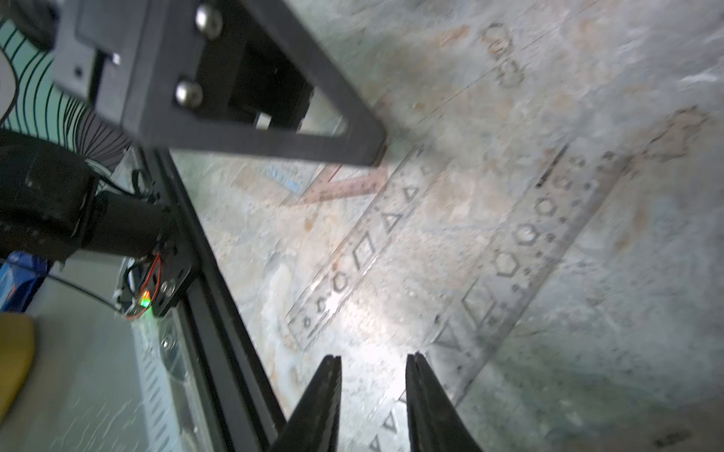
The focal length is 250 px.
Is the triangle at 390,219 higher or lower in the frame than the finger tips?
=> higher
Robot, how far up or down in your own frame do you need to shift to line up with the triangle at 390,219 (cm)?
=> up: 1.5 cm
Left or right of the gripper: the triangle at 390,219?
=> right
